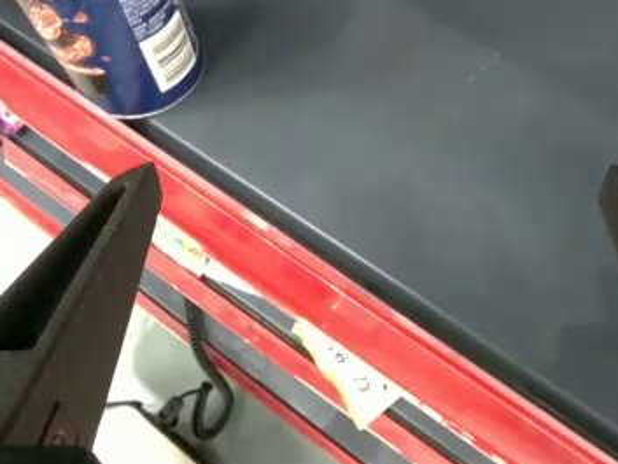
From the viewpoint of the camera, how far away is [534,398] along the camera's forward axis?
0.692 feet

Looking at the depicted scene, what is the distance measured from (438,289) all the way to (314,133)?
0.091 meters

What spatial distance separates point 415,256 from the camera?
233mm

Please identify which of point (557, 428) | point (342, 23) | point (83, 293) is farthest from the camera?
point (342, 23)

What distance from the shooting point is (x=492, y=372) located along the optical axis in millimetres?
219

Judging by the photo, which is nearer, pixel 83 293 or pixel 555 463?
pixel 83 293

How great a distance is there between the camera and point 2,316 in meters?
0.082

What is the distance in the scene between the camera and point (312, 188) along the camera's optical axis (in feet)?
0.821

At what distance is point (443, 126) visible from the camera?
25.9 centimetres

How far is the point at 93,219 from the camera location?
0.100 m

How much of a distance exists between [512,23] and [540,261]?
0.130 m

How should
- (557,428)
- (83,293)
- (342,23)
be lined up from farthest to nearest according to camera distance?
(342,23), (557,428), (83,293)

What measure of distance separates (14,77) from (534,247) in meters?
0.272

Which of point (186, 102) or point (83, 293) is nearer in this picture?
point (83, 293)

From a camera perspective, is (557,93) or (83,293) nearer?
(83,293)

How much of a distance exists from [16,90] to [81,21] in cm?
12.1

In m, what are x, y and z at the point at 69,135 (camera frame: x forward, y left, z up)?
(0.298, 0.123, 0.050)

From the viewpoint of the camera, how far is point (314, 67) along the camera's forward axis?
0.278 metres

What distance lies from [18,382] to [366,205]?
0.185 metres

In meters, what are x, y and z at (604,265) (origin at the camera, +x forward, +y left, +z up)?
(0.226, -0.119, -0.013)

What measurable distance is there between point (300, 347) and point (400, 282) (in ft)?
1.390

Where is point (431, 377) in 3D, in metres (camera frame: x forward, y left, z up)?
(0.228, -0.048, -0.057)

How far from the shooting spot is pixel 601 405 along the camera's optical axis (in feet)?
0.662
